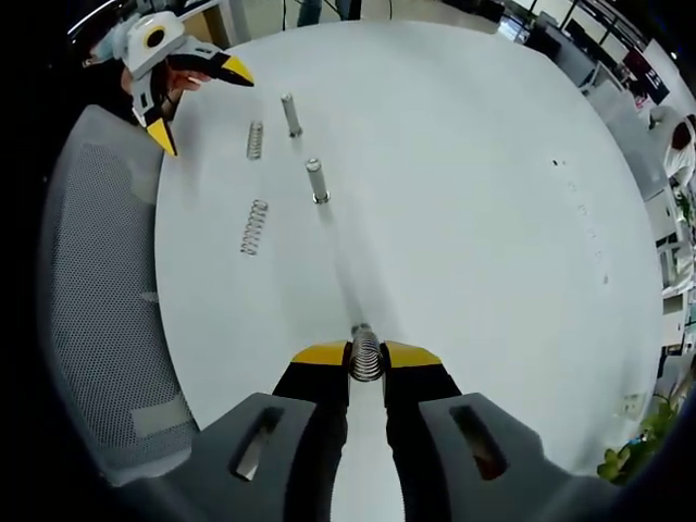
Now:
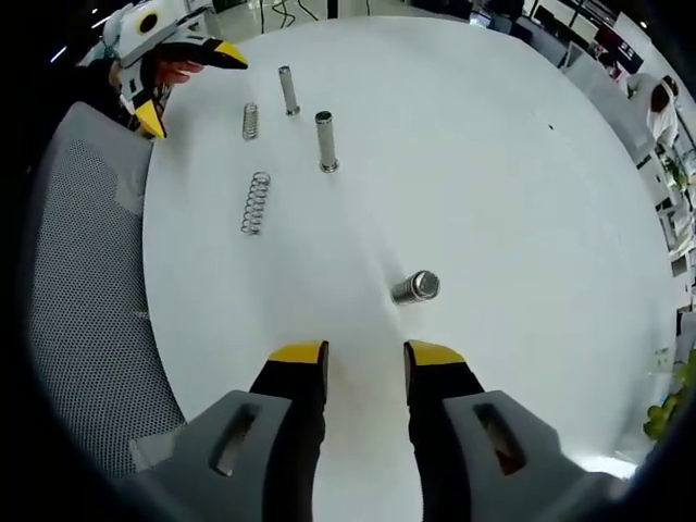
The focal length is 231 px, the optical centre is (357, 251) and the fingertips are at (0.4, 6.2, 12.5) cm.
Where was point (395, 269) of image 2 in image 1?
[378, 292]
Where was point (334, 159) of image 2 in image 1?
[325, 193]
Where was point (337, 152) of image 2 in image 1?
[330, 184]
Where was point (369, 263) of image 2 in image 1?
[354, 285]
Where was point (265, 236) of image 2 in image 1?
[262, 255]
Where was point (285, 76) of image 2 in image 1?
[288, 105]
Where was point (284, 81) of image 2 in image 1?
[287, 108]
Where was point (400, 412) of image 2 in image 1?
[377, 414]
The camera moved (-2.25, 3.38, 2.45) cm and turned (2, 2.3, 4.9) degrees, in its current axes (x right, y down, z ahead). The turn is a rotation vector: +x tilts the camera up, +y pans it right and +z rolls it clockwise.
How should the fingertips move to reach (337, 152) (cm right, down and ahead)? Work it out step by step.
Match in image 1: (330, 184)
Lens distortion: too large to triangulate
Depth by eye ≈ 20.5 cm
Right of the camera ≈ -1.8 cm
Down from the camera ≈ -9.4 cm
From the fingertips = (right, down, depth) − fingertips = (-1.8, -9.4, 20.5) − (0.4, 6.2, 12.5) = (-2.2, -15.6, 8.0) cm
Is that point where the fingertips would close? no
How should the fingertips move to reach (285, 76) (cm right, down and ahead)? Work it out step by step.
Match in image 1: (288, 105)
Lens distortion: too large to triangulate
Depth by eye ≈ 16.6 cm
Right of the camera ≈ -6.8 cm
Down from the camera ≈ -16.7 cm
From the fingertips = (right, down, depth) − fingertips = (-6.8, -16.7, 16.6) − (0.4, 6.2, 12.5) = (-7.2, -22.9, 4.1) cm
Is that point where the fingertips would close? no
